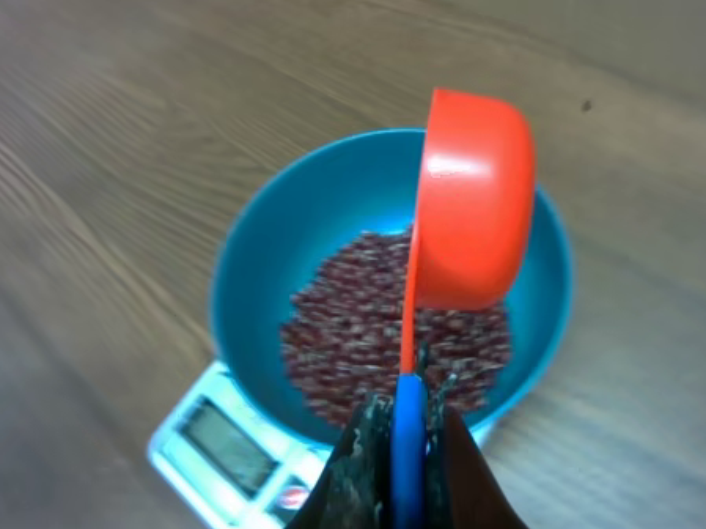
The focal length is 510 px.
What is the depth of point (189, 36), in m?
0.530
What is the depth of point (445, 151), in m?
0.123
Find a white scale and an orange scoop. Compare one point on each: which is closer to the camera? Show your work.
White scale: pixel (241, 469), depth: about 28.1 cm
Orange scoop: pixel (478, 159), depth: about 12.3 cm
Compare the depths: 12.3 < 28.1
Answer: orange scoop
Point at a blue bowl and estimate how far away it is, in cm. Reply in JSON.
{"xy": [341, 192], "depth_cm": 30.2}
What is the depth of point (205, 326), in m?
0.349
